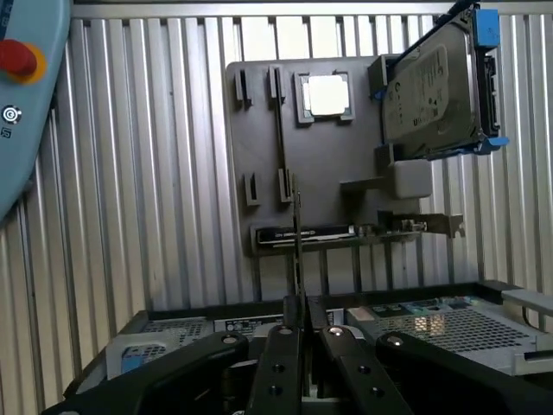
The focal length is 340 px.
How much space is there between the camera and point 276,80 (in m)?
0.368

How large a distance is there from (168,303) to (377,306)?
0.232 metres

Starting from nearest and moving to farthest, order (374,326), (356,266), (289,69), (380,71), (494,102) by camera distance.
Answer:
1. (494,102)
2. (374,326)
3. (380,71)
4. (289,69)
5. (356,266)

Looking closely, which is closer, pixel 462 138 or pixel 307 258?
pixel 462 138

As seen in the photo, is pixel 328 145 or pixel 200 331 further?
pixel 328 145

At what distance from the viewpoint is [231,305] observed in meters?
0.369

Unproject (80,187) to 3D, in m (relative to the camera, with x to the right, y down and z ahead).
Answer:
(-0.211, -0.026, 0.364)

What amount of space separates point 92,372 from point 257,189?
0.223 metres

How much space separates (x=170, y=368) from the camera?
0.281 feet

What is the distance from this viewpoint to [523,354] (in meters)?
0.256

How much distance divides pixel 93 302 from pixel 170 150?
0.185 meters

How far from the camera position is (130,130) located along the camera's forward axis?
1.213 ft

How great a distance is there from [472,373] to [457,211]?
0.383 m

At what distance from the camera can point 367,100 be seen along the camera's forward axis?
389mm

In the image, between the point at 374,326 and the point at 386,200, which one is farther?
the point at 386,200

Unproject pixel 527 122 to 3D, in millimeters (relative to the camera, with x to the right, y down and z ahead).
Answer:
(324, -115, 432)

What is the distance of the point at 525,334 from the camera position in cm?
28.3

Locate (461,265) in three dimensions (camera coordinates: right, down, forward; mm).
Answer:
(232, 68, 422)

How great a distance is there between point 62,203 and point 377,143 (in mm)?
354

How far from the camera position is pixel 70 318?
36.4 centimetres

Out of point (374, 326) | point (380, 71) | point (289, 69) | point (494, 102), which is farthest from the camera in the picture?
point (289, 69)

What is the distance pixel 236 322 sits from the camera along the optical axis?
0.369m

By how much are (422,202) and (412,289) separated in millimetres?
104
